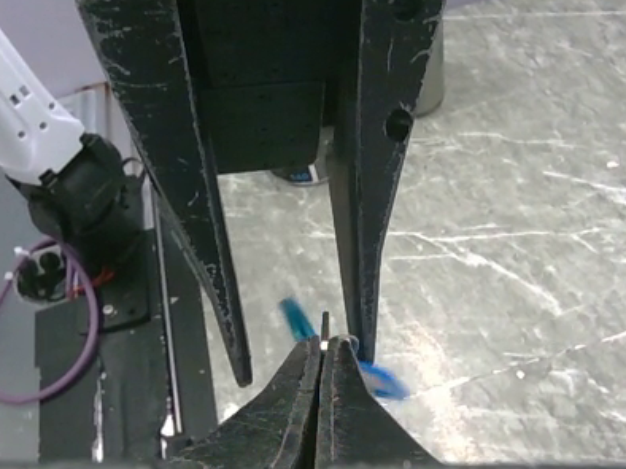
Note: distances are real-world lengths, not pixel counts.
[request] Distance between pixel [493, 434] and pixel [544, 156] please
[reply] 31.0 centimeters
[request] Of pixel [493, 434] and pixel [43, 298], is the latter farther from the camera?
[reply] yes
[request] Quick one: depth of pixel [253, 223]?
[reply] 66.2 centimeters
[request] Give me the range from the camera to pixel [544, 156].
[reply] 64.8 centimeters
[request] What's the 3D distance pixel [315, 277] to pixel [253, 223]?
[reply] 10.2 centimeters
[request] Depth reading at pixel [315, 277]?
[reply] 60.3 centimeters
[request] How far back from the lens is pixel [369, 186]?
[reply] 18.0 centimeters
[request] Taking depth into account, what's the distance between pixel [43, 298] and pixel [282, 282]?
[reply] 24.4 centimeters
